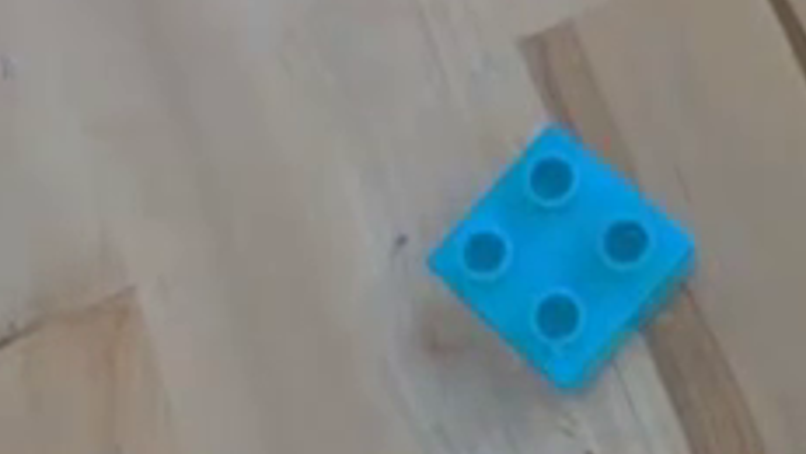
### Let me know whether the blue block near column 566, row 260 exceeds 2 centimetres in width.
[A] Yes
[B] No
A

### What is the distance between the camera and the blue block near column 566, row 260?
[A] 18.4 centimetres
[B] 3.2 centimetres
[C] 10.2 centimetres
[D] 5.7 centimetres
A

